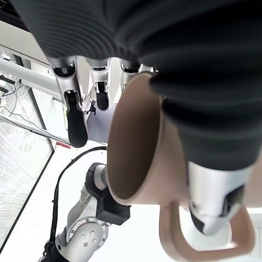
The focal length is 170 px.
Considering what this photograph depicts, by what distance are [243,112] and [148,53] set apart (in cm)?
3.6

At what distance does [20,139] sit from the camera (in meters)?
1.80

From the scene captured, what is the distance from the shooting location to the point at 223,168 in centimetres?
6.4

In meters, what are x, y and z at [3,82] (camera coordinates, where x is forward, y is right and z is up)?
(1.155, -0.869, 0.331)

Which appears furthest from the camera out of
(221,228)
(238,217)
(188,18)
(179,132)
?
(238,217)

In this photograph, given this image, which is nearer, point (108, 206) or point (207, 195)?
point (207, 195)

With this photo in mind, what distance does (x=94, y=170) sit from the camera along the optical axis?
22.3cm

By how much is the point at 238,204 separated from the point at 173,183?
0.03 m

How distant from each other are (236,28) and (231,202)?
2.78 inches

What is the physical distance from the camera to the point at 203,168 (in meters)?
0.07

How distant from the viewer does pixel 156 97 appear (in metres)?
0.14

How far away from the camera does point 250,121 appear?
0.05 metres

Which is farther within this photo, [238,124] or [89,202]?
[89,202]

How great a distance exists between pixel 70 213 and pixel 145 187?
7.61 inches

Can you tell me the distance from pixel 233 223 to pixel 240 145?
9.1 centimetres

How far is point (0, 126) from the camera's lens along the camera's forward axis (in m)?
1.40

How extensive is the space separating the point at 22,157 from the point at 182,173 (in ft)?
7.73

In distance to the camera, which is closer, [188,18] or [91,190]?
[188,18]

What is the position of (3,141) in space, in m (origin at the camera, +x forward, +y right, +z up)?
(1.505, -1.155, -0.093)

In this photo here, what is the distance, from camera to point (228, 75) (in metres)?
0.05

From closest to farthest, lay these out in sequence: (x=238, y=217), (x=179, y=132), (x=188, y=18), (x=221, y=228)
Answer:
(x=188, y=18)
(x=179, y=132)
(x=221, y=228)
(x=238, y=217)

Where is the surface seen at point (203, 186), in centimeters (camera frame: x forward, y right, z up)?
(7.3, 3.2, -2.5)

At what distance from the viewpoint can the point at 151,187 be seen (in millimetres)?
91
